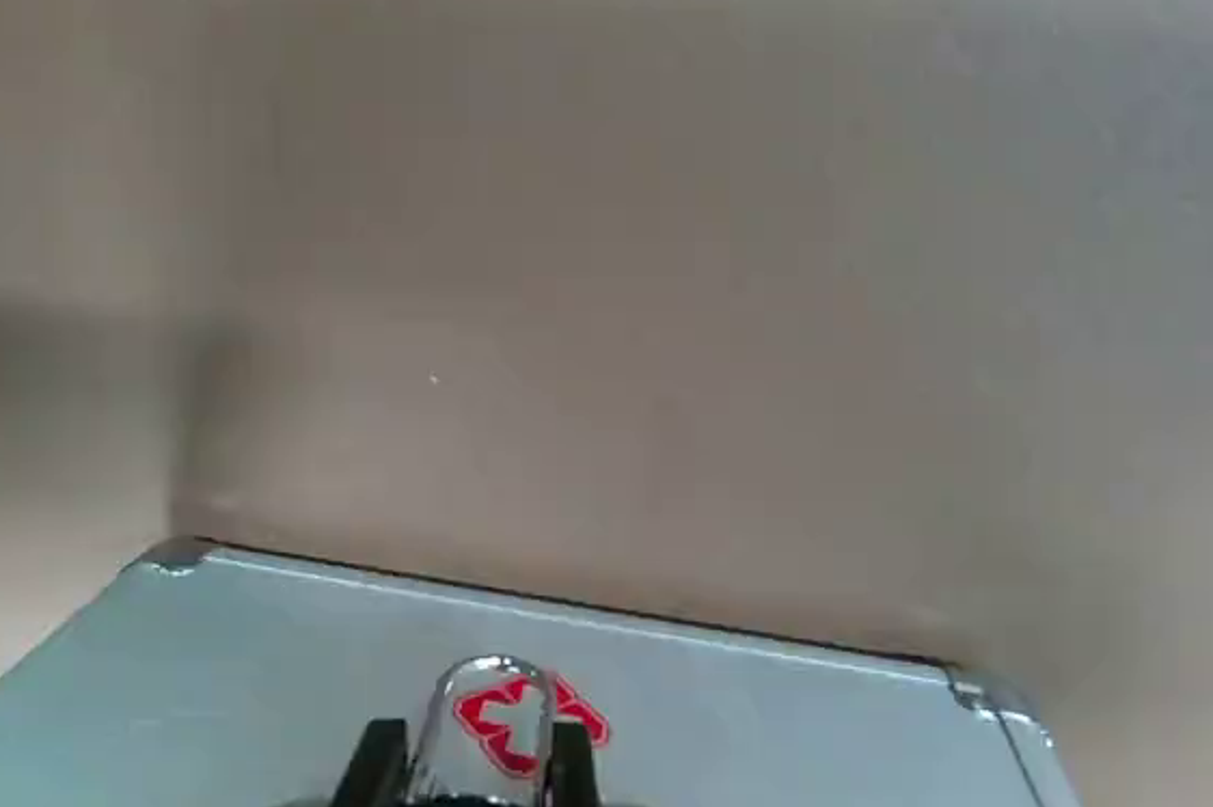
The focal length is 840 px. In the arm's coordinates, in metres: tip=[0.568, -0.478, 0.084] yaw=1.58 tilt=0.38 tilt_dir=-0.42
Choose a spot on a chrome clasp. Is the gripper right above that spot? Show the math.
Chrome clasp: pixel (491, 710)
Going straight down, the gripper lands at: (481, 766)
Error right in the image: about -0.003 m
Error up in the image: about -0.006 m (measured in the arm's xy plane; from this camera angle, the point appears above the landing spot)
Image right, in the arm's axes = (cos(yaw), sin(yaw)) = (cos(1.58), sin(1.58)) = (-0.009, 1.000)
Image up, in the arm's axes = (-sin(yaw), cos(yaw)) = (-1.000, -0.009)
Move = error right * image right + error up * image up = -0.003 * (-0.009, 1.000) + (-0.006) * (-1.000, -0.009) = (0.006, -0.003) m
Goal = tip + move = (0.568, -0.478) + (0.006, -0.003) = (0.574, -0.481) m
Distance to move = sqrt(0.006^2 + (-0.003)^2) = 0.007 m
Lined up (within 0.02 m)? 0.007 < 0.02, so yes
